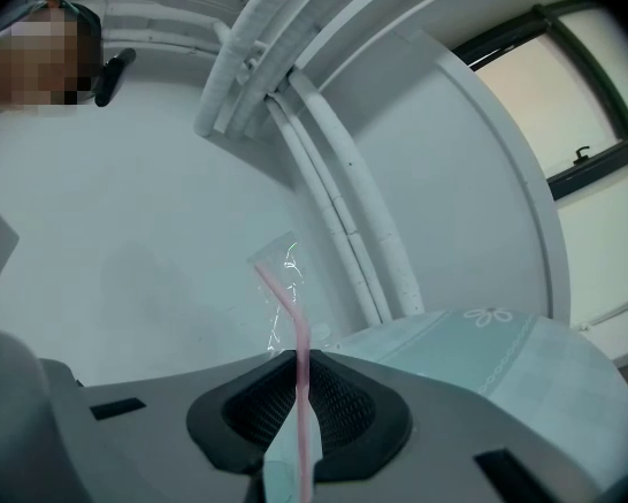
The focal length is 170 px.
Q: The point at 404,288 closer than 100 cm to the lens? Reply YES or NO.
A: YES
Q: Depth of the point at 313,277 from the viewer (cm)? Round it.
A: approximately 95 cm
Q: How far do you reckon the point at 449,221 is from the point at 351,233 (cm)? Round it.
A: approximately 40 cm
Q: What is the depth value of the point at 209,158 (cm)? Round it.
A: approximately 79 cm
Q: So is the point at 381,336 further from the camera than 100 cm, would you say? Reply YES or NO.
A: NO
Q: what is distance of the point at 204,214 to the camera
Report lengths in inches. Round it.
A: approximately 27 in
